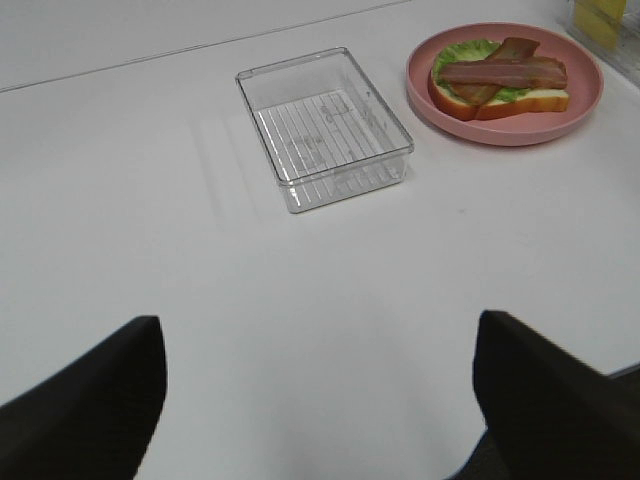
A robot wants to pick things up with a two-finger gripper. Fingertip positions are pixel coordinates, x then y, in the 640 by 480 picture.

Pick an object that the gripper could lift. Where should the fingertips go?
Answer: [[351, 120], [395, 108]]

